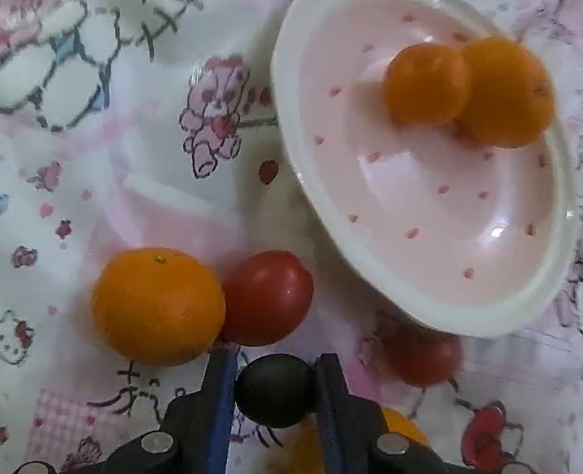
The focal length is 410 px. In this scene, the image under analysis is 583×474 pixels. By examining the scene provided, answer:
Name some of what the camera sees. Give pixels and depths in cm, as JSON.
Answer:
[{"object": "pink plate", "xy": [431, 239], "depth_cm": 19.6}, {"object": "small black round fruit", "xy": [274, 390], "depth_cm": 11.1}]

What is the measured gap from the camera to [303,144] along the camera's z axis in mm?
156

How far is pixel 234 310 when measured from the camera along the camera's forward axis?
146 mm

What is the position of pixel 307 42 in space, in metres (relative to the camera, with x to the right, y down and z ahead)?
(0.008, -0.087, 0.170)

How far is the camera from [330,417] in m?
0.09

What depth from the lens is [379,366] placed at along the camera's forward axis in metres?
0.18

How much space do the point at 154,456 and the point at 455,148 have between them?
207mm

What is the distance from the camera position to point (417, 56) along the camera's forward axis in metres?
0.18

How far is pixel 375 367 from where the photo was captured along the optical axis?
177mm

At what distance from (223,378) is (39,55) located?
14.7 cm

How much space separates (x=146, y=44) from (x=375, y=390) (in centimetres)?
18.2

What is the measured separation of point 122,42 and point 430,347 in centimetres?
18.4

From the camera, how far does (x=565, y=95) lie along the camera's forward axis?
0.24 m

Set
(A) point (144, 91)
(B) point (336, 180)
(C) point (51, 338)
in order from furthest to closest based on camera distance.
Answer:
(B) point (336, 180) > (A) point (144, 91) > (C) point (51, 338)

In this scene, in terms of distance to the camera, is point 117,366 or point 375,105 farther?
point 375,105

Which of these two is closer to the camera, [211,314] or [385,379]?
[211,314]

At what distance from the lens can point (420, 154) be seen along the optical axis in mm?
204

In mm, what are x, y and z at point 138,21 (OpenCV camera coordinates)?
(-64, -94, 153)
